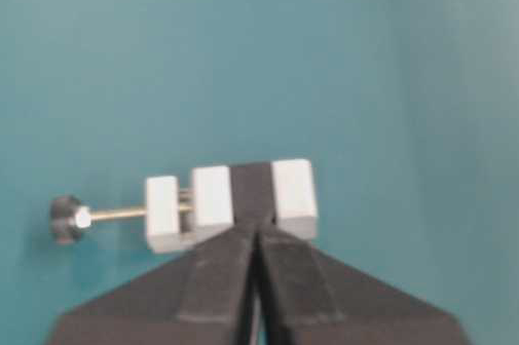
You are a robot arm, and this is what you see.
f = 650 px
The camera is 23 centimetres above the work surface.
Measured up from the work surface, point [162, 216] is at 2 centimetres.
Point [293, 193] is 2 centimetres above the work surface.
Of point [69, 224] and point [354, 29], point [69, 224] is higher.
